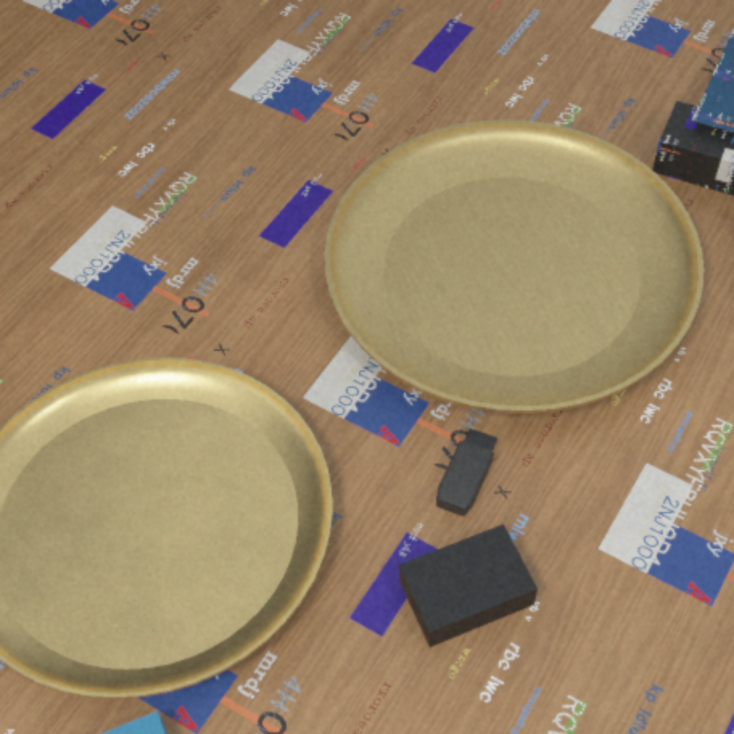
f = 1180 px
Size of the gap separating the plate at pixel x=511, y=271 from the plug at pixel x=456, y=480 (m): 0.009
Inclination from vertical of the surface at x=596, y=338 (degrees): 90
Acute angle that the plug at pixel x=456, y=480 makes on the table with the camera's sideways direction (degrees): 66
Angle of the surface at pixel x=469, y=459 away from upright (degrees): 90
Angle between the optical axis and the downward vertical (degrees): 35
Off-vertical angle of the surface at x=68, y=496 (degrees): 90
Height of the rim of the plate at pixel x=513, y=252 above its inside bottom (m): 0.015
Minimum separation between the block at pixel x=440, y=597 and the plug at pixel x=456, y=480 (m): 0.017
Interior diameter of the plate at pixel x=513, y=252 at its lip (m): 0.187
